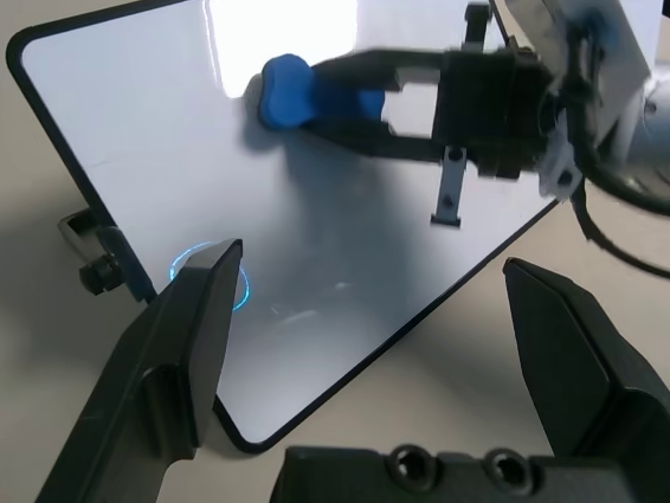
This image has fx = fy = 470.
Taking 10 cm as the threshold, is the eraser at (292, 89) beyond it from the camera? Yes
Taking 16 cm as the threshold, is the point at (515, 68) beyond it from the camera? Yes
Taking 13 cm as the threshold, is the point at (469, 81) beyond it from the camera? Yes
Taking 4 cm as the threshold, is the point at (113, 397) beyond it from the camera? Yes
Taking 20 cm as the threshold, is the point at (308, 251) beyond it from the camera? Yes
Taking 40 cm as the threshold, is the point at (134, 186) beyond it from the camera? No
